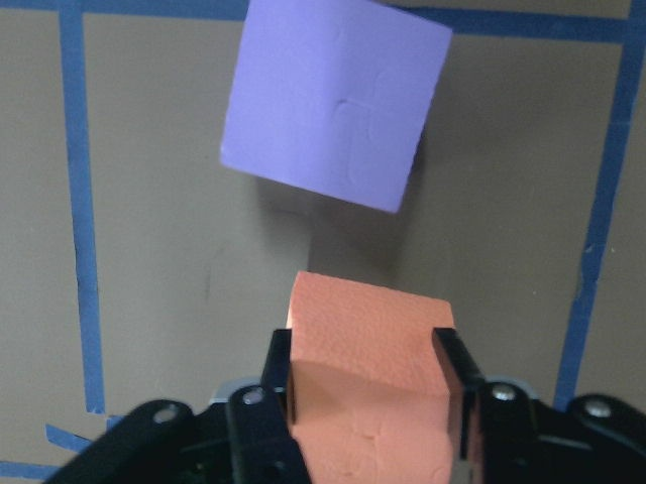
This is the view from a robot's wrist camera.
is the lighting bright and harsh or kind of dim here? it's kind of dim, with soft shadows on the surface.
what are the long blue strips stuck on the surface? they look like strips of blue tape.
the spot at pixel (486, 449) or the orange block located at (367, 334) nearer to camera spot at pixel (486, 449)
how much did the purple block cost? i can't tell the price of the purple block from a photo.
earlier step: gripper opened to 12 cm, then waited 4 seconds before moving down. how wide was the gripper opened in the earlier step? 12 cm
